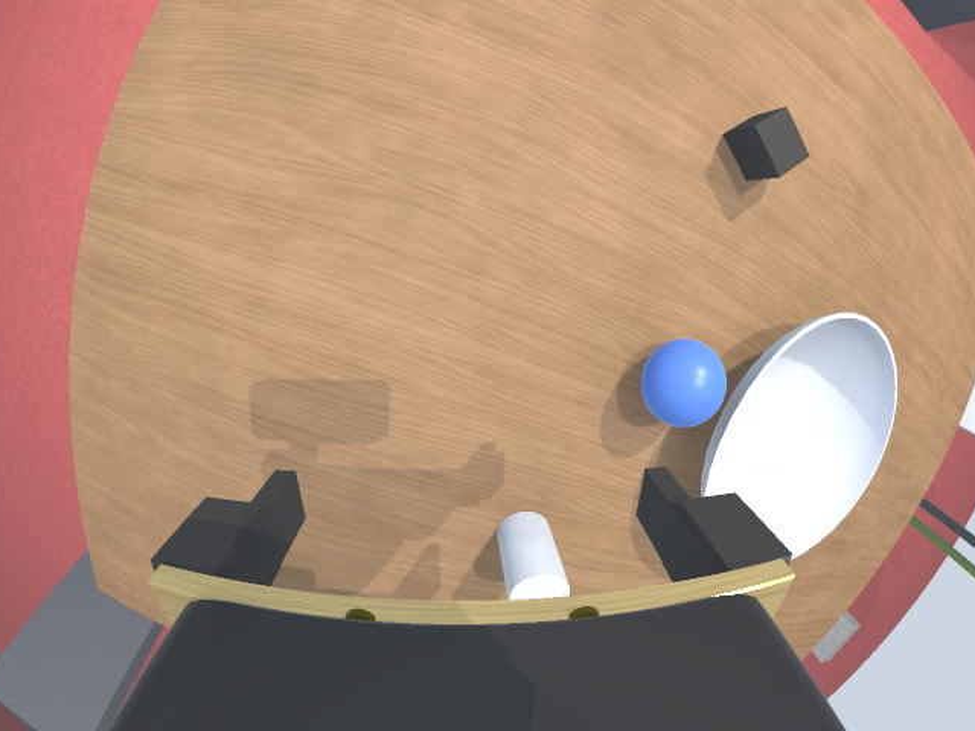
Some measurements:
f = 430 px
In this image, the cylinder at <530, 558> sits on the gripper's right.
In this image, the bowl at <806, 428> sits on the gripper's right.
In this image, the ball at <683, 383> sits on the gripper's right.
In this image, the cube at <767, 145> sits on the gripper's right.
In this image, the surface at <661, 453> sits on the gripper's right.
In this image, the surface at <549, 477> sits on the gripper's right.
